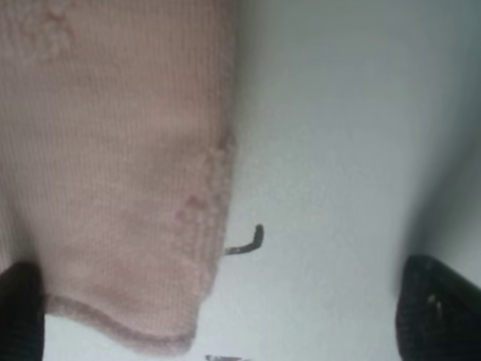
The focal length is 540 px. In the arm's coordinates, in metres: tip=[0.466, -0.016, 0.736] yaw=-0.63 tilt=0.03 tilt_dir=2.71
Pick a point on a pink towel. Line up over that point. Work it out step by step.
Pink towel: at (86, 154)
Spot straight below the gripper: (213, 281)
Gap right in the image ~ -0.025 m
Gap up in the image ~ 0.033 m
Image right, in the arm's axes = (cos(yaw), sin(yaw)) = (cos(-0.63), sin(-0.63)) = (0.808, -0.589)
Image up, in the arm's axes = (-sin(yaw), cos(yaw)) = (0.589, 0.808)
Move = gap right * image right + gap up * image up = -0.025 * (0.808, -0.589) + 0.033 * (0.589, 0.808) = (-0.001, 0.041) m
Goal = tip + move = (0.466, -0.016) + (-0.001, 0.041) = (0.465, 0.025) m
Length of the move = sqrt((-0.001)**2 + 0.041**2) = 0.041 m
Lined up to begin with (within 0.02 m)? 0.041 >= 0.02, so no
